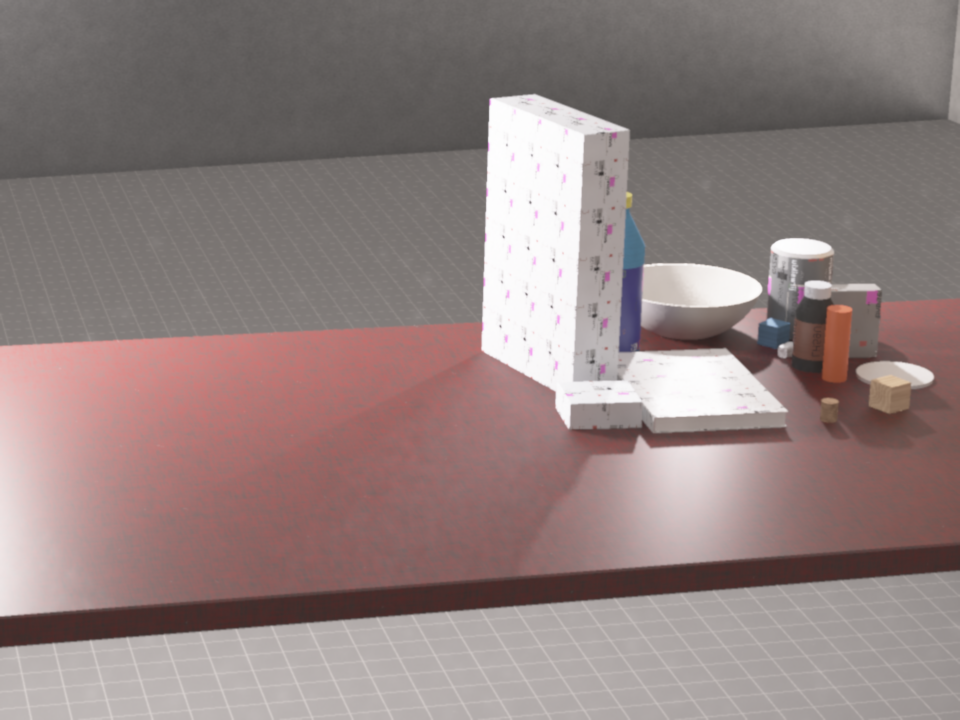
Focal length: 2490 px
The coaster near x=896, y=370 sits 2.9m from the camera.
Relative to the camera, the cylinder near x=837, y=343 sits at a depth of 2.8m.
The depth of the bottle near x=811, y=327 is 2.8m.
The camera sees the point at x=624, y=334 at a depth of 2.8m.
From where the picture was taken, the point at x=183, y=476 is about 2.5m away.
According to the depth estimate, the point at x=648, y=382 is 2.7m from the camera.
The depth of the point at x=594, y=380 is 2.7m.
